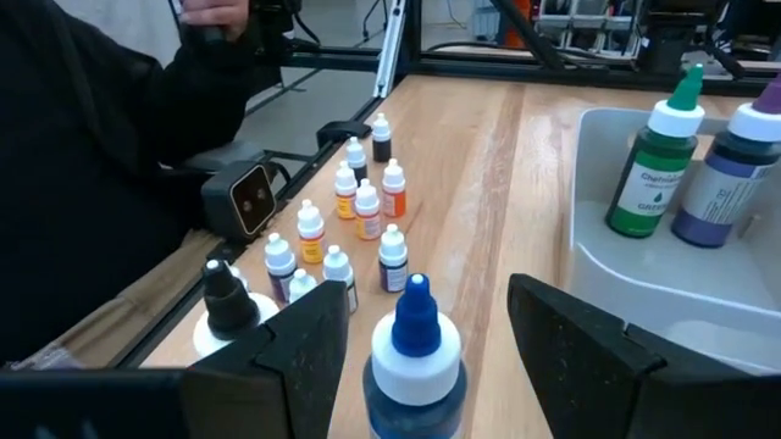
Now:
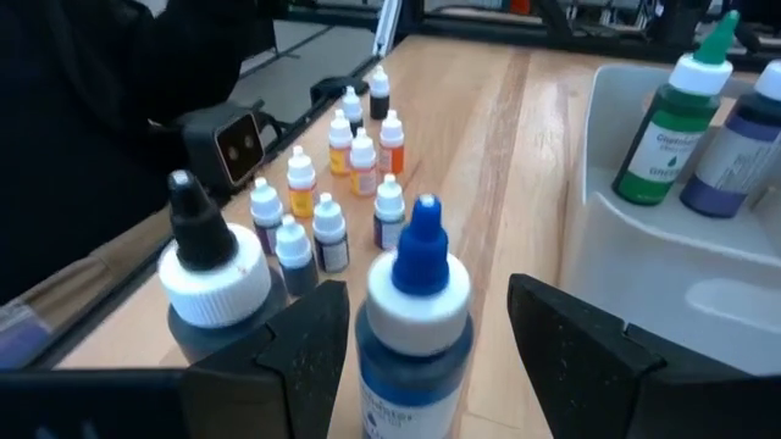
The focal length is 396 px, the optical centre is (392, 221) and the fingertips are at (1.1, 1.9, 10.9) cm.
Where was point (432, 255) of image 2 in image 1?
[424, 322]
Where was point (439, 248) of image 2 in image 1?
[430, 316]
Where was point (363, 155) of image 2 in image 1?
[367, 202]
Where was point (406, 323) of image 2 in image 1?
[406, 380]
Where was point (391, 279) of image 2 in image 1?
[391, 342]
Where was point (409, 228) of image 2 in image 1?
[404, 300]
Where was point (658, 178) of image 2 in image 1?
[646, 212]
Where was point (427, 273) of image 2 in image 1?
[421, 337]
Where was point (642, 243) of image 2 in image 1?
[624, 289]
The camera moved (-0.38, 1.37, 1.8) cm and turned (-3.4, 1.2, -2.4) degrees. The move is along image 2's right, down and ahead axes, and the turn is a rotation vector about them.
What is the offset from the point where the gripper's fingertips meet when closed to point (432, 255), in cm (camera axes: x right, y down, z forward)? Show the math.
Same point in image 1: (424, 322)
Lens distortion: small
Corrected for the turn = (424, 322) rotated by (3.4, -1.2, 2.4) degrees = (412, 298)
Shift in y = 298 - 255 = 43 px
Pixels from centre = 298 - 221 = 77 px
Depth = (focal length × move down - pixels from centre × move ahead) / shift = (396 × 1.37 - 77 × 1.8) / 43 = (542.52 - 138.6) / 43 = 403.92 / 43 = 9.4 cm
Right of the camera = (x - centre x) × depth / focal length = (432 - 392) × 9.4 / 396 = 0.9 cm
Down from the camera = (y - centre y) × depth / focal length = (255 - 221) × 9.4 / 396 = 0.8 cm
From the fingertips = (right, down, depth) - fingertips = (0.9, 0.8, 9.4) - (1.1, 1.9, 10.9) = (-0.2, -1.1, -1.5) cm
Between the fingers? maybe
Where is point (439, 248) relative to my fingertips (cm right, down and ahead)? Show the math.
Same point in image 1: (430, 316)
Lens distortion: small
Corrected for the turn = (430, 316) rotated by (3.4, -1.2, 2.4) degrees = (418, 293)
Shift in y = 293 - 248 = 45 px
Pixels from centre = 293 - 221 = 72 px
Depth = (focal length × move down - pixels from centre × move ahead) / shift = (396 × 1.37 - 72 × 1.8) / 45 = (542.52 - 129.6) / 45 = 412.92 / 45 = 9.2 cm
Right of the camera = (x - centre x) × depth / focal length = (439 - 392) × 9.2 / 396 = 1.1 cm
Down from the camera = (y - centre y) × depth / focal length = (248 - 221) × 9.2 / 396 = 0.6 cm
From the fingertips = (right, down, depth) - fingertips = (1.1, 0.6, 9.2) - (1.1, 1.9, 10.9) = (0.0, -1.3, -1.7) cm
Between the fingers? maybe
